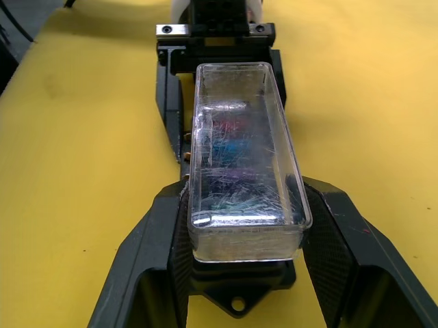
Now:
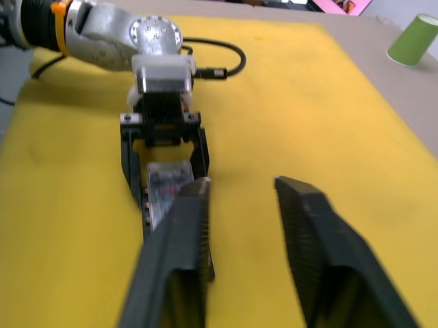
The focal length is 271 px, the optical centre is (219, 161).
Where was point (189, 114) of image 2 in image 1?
[257, 25]
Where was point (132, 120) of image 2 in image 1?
[173, 33]
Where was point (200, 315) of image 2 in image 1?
on the gripper
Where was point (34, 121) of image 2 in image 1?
[59, 52]
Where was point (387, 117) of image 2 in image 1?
out of view
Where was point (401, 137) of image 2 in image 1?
out of view
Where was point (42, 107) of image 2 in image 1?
[71, 37]
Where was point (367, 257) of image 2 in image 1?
on the gripper
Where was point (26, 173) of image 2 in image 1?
[38, 108]
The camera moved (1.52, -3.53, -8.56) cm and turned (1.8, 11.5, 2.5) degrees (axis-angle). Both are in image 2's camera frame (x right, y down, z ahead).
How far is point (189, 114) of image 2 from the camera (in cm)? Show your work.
Same point in image 1: (257, 25)
Lens distortion: small
Corrected for the turn = (257, 25) rotated by (-1.8, -11.5, -2.5) degrees = (197, 36)
Disparity in y = 36 - 114 = -78 px
Pixels from centre = 36 - 161 = -125 px
Depth = (focal length * move down - pixels from centre * move ahead) / disparity = (271 * (-3.53) - (-125) * (-8.56)) / (-78) = (-956.63 - 1070) / (-78) = -2026.63 / (-78) = 26.0 cm
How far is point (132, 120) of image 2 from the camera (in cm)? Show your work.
Same point in image 1: (173, 33)
Lens distortion: small
Corrected for the turn = (173, 33) rotated by (-1.8, -11.5, -2.5) degrees = (110, 40)
Disparity in y = 40 - 120 = -80 px
Pixels from centre = 40 - 161 = -121 px
Depth = (focal length * move down - pixels from centre * move ahead) / disparity = (271 * (-3.53) - (-121) * (-8.56)) / (-80) = (-956.63 - 1035.76) / (-80) = -1992.39 / (-80) = 24.9 cm
